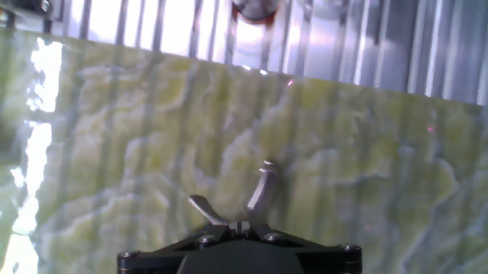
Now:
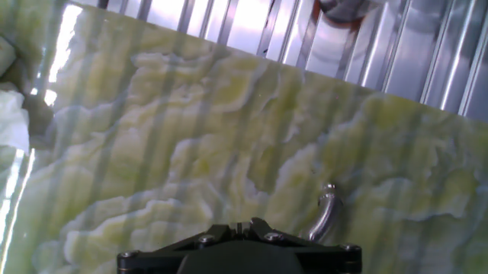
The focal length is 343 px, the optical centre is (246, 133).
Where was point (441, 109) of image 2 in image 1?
[356, 84]
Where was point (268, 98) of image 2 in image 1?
[204, 93]
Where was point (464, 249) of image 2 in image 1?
[393, 204]
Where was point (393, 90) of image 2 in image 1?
[311, 73]
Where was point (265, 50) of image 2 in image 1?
[195, 52]
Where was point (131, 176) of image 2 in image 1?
[91, 178]
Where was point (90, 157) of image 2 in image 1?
[52, 165]
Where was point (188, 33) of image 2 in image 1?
[125, 45]
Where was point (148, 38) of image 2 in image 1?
[90, 54]
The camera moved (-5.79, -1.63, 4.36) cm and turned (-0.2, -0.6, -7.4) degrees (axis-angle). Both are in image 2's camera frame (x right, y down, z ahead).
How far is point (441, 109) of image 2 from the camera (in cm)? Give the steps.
Match in image 1: (356, 84)
Lens distortion: small
With the camera's turn undone = (356, 84) rotated by (0.2, 0.6, 7.4) degrees = (366, 97)
Shift in x = 366 - 441 = -75 px
Pixels from centre = 366 - 246 = 120 px
Depth = (focal length * move right - pixels from centre * move ahead) / shift = (343 * (-5.79) - 120 * 4.36) / (-75) = (-1985.97 - 523.2) / (-75) = -2509.17 / (-75) = 33.5 cm
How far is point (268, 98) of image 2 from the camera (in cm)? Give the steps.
Match in image 1: (204, 93)
Lens distortion: small
With the camera's turn undone = (204, 93) rotated by (0.2, 0.6, 7.4) degrees = (213, 87)
Shift in x = 213 - 268 = -55 px
Pixels from centre = 213 - 246 = -33 px
Depth = (focal length * move right - pixels from centre * move ahead) / shift = (343 * (-5.79) - (-33) * 4.36) / (-55) = (-1985.97 - (-143.88)) / (-55) = -1842.09 / (-55) = 33.5 cm
